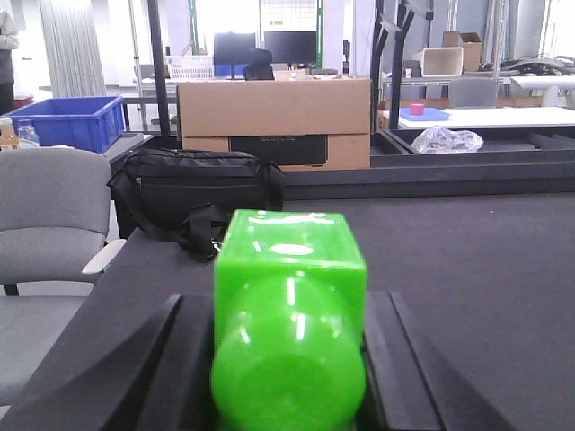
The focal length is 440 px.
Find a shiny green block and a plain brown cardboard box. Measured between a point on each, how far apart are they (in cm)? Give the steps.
Shiny green block: pixel (289, 359), depth ≈ 7.5 cm
Plain brown cardboard box: pixel (274, 122), depth ≈ 103.3 cm
Gap in the image plane ≈ 19.9 cm
Depth gap = 103.3 − 7.5 = 95.8 cm
Total distance = √(gap in the image plane² + depth gap²) = √(19.9² + 95.8²) = 97.8 cm
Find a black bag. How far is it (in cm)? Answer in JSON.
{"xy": [194, 192], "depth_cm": 90.5}
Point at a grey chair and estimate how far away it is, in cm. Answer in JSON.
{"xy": [49, 211], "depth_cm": 130.3}
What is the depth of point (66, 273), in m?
1.301
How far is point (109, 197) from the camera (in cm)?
129.0
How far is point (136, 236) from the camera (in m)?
0.913
